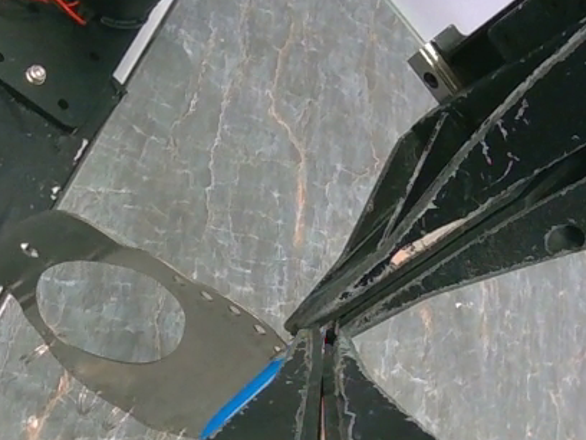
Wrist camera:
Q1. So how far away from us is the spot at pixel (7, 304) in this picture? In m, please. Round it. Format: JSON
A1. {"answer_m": 0.34}

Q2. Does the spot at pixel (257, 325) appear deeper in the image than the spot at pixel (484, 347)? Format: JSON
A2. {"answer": false}

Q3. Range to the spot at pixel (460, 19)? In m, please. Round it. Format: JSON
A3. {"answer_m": 0.72}

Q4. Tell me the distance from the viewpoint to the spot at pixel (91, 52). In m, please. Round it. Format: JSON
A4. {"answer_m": 0.39}

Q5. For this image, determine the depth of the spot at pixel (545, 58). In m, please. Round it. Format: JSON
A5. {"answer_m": 0.14}

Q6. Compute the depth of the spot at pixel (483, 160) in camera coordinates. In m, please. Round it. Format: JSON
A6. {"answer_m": 0.15}

